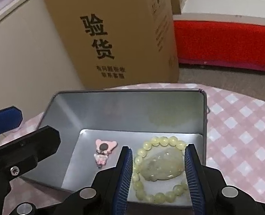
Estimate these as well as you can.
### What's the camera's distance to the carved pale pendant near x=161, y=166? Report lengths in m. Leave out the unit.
0.193

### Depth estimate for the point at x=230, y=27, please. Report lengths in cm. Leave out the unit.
95.0

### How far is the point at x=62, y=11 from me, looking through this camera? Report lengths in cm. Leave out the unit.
79.0

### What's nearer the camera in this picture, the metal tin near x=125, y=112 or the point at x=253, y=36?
metal tin near x=125, y=112

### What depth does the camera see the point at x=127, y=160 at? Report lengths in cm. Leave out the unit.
10.9

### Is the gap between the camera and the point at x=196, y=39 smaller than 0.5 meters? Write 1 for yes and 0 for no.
0

